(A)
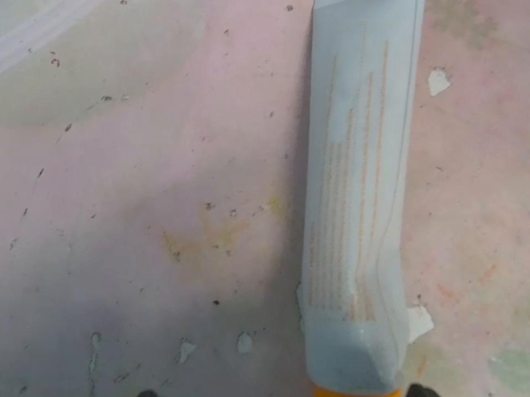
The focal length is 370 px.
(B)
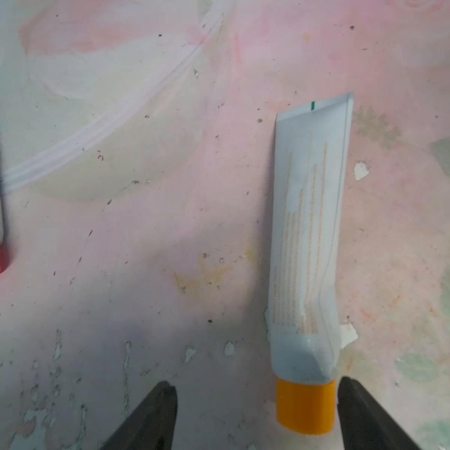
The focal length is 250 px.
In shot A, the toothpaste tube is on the right.
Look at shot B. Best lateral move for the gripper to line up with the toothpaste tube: right.
